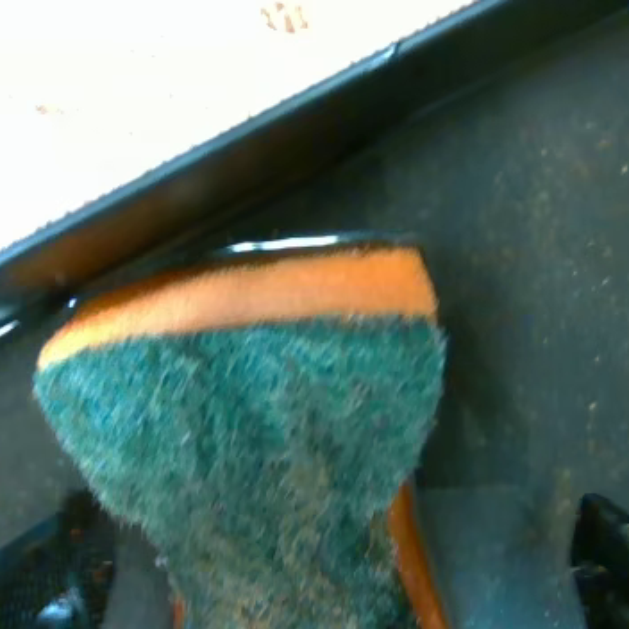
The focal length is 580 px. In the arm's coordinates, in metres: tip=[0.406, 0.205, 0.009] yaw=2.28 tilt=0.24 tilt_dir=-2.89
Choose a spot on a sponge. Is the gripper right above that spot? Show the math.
Sponge: pixel (240, 377)
Going straight down, the gripper lands at: (336, 528)
Gap right in the image ≈ -0.014 m
Gap up in the image ≈ 0.032 m
Image right, in the arm's axes = (cos(yaw), sin(yaw)) = (cos(2.28), sin(2.28)) = (-0.651, 0.759)
Image up, in the arm's axes = (-sin(yaw), cos(yaw)) = (-0.759, -0.651)
Move = gap right × image right + gap up × image up = -0.014 × (-0.651, 0.759) + 0.032 × (-0.759, -0.651) = (-0.015, -0.031) m
New position = tip + move = (0.406, 0.205) + (-0.015, -0.031) = (0.391, 0.174) m
Length of the move = √((-0.015)² + (-0.031)²) = 0.034 m
Lined up (within 0.02 m)? 0.034 ≥ 0.02, so no
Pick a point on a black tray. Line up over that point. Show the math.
Black tray: pixel (574, 136)
Going straight down, the gripper lands at: (336, 528)
Gap right in the image ≈ 0.042 m
Gap up in the image ≈ 0.064 m
Image right, in the arm's axes = (cos(yaw), sin(yaw)) = (cos(2.28), sin(2.28)) = (-0.651, 0.759)
Image up, in the arm's axes = (-sin(yaw), cos(yaw)) = (-0.759, -0.651)
Move = gap right × image right + gap up × image up = 0.042 × (-0.651, 0.759) + 0.064 × (-0.759, -0.651) = (-0.076, -0.010) m
New position = tip + move = (0.406, 0.205) + (-0.076, -0.010) = (0.330, 0.195) m
Length of the move = √((-0.076)² + (-0.010)²) = 0.077 m
Lined up to begin with (within 0.02 m)? 0.077 ≥ 0.02, so no
